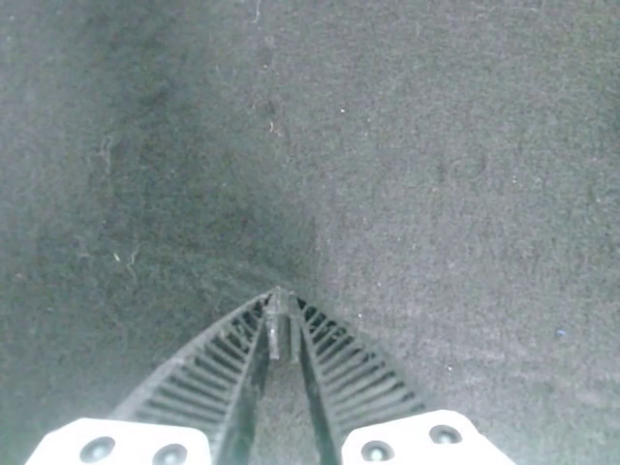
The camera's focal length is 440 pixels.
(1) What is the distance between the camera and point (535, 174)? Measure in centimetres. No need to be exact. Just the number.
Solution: 15
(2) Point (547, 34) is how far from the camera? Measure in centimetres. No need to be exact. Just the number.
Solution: 16
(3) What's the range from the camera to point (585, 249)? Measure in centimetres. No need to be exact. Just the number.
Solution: 15
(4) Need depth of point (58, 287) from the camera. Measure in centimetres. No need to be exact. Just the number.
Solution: 15
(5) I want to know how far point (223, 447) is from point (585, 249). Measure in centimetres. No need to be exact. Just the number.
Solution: 13
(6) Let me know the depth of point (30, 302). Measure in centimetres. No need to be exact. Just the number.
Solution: 14
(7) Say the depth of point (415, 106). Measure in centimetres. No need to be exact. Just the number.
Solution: 15
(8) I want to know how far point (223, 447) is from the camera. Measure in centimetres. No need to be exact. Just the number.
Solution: 8
